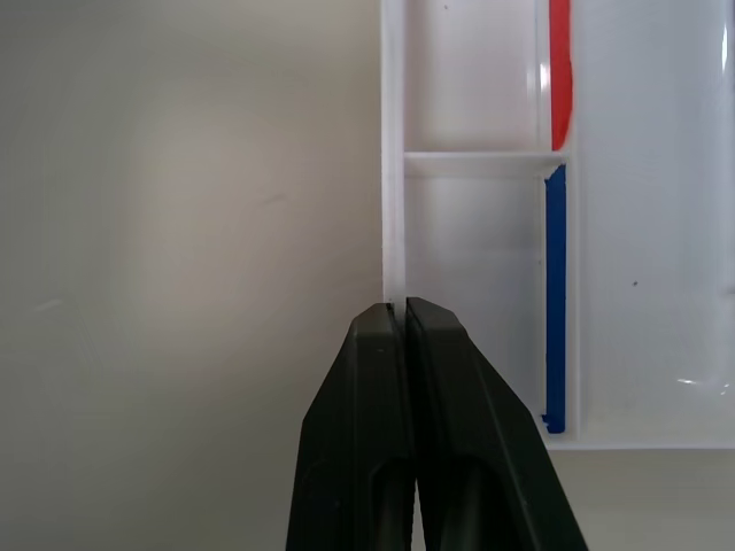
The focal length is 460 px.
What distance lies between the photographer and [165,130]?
0.391 feet

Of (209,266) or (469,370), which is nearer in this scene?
(469,370)

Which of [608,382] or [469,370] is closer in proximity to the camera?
[469,370]

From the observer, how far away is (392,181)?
0.355 ft

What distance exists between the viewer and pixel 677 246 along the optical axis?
10.9 centimetres

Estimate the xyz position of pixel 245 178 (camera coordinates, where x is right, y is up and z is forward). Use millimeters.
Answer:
(-30, 25, 118)

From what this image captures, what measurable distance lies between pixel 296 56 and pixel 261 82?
0.011 m

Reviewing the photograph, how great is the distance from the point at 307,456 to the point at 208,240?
0.073 meters

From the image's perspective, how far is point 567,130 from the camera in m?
0.114

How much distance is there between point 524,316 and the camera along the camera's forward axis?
112 millimetres

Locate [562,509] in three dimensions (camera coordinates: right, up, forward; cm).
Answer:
(2.4, -2.8, 5.4)

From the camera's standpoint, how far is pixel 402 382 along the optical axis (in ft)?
0.216

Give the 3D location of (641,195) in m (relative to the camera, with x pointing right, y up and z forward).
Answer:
(0.068, 0.019, 0.110)

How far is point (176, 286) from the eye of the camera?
0.115 m

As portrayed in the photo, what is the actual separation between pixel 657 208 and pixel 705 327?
0.031m

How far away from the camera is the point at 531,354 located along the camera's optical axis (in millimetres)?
111

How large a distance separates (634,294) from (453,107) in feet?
0.213

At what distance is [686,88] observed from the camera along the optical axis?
110 millimetres

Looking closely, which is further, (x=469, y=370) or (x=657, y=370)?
(x=657, y=370)

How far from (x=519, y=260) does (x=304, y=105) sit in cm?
6.8

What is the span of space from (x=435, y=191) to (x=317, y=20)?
0.182ft
